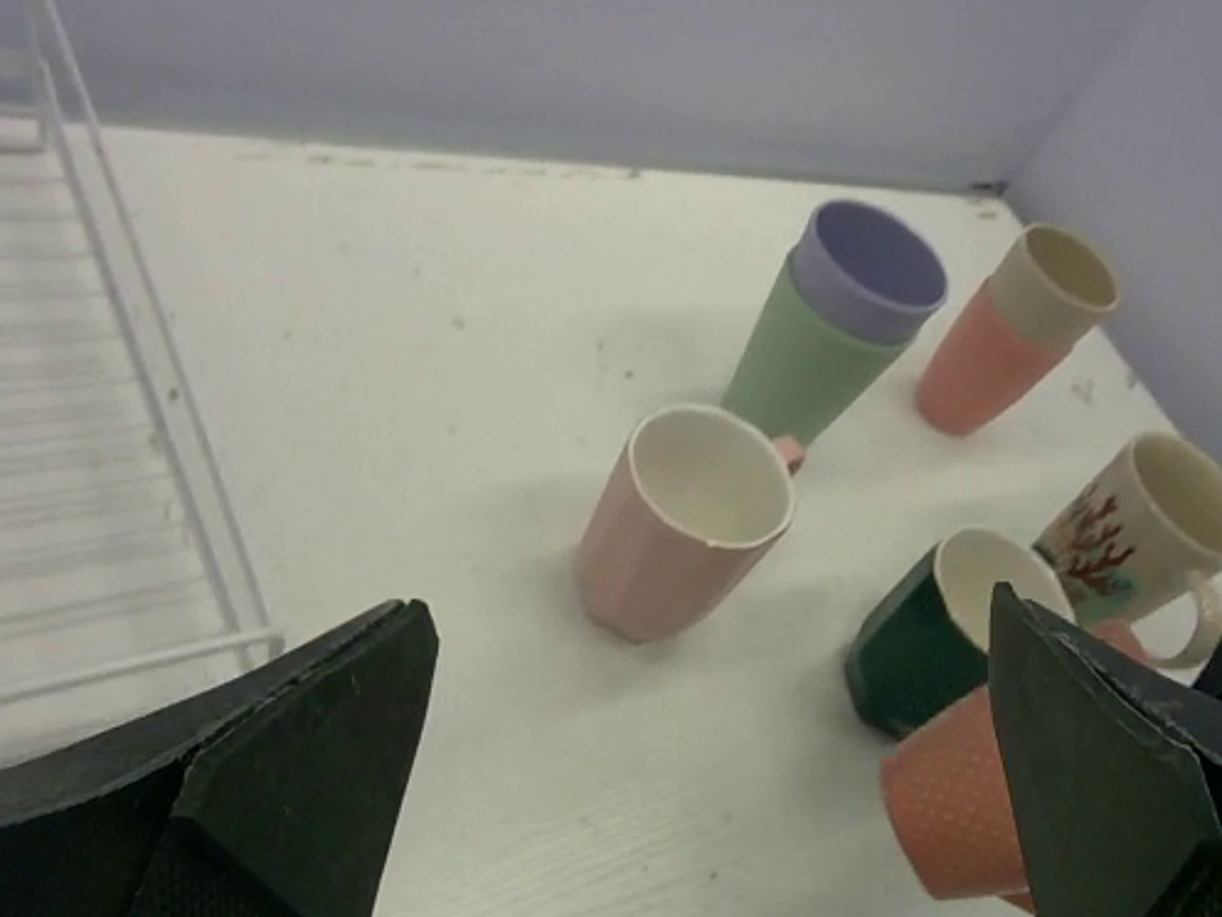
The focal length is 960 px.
To reach the purple cup, does the pink mug located at (x=678, y=538) need to go left or right, judging by the image?
Right.
How must the pink mug located at (x=678, y=538) translate in the camera frame (left/right, up/down, forward/back) to arrive where the dark green mug located at (x=920, y=649) is? Answer in m.
0.115 m right, 0.057 m down, 0.061 m forward.
With respect to the picture, does the pink mug located at (x=678, y=538) head down or up to reach the purple cup?
Up.
Horizontal direction for moving the dark green mug located at (x=920, y=649) to the dish rack located at (x=104, y=597)? (left/right)
Left.
